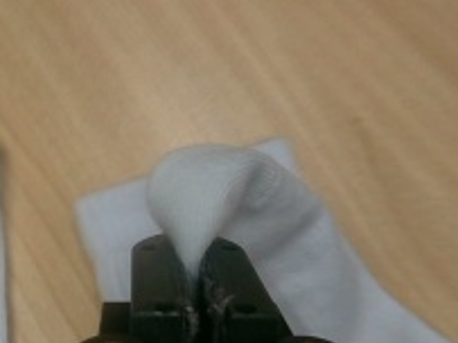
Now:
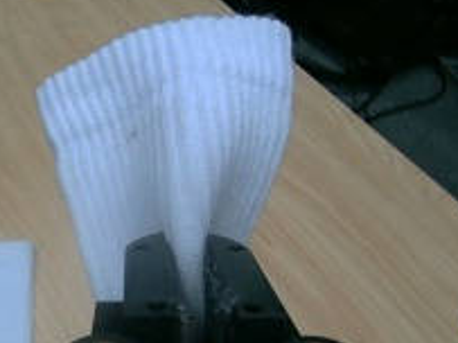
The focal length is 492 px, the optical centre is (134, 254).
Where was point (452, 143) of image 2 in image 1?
out of view
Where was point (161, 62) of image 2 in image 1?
out of view
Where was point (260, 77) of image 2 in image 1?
out of view
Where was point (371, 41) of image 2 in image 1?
out of view
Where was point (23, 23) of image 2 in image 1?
out of view
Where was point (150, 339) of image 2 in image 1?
on the gripper
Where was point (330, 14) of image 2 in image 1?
out of view
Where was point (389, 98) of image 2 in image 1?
out of view
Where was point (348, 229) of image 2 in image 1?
out of view
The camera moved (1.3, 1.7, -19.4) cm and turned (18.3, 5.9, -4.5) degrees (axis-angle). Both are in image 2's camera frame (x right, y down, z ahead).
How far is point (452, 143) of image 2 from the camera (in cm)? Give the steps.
Same point in image 1: out of view, so can't triangulate
Estimated depth ≈ 152.9 cm
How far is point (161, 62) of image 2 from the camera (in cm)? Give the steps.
Same point in image 1: out of view, so can't triangulate
Estimated depth ≈ 11.7 cm
